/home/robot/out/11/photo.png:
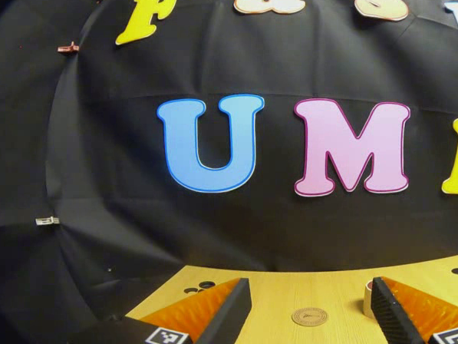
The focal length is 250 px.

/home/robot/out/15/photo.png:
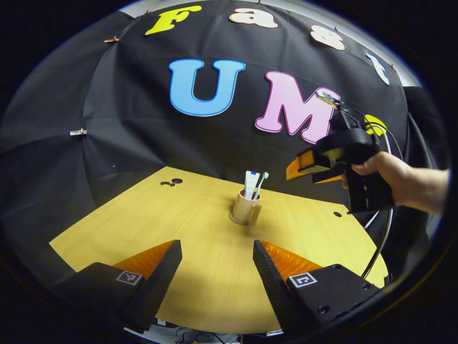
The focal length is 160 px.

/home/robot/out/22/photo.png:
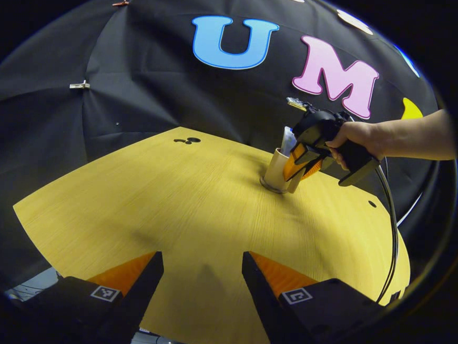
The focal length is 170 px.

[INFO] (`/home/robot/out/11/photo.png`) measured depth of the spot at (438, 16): 19.4 inches
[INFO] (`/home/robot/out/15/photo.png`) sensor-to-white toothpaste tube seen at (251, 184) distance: 18.7 inches
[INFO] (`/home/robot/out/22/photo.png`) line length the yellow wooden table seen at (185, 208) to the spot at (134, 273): 7.9 inches
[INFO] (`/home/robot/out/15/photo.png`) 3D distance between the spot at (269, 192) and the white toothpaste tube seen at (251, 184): 12.2 inches
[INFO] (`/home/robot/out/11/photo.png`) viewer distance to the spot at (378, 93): 23.5 inches
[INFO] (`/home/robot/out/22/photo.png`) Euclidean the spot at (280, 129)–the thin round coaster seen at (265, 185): 13.2 inches
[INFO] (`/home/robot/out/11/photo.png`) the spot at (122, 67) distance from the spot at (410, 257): 51.2 inches
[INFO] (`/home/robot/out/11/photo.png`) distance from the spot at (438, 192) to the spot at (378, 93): 16.5 inches
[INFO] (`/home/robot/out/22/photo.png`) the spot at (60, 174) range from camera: 17.9 inches
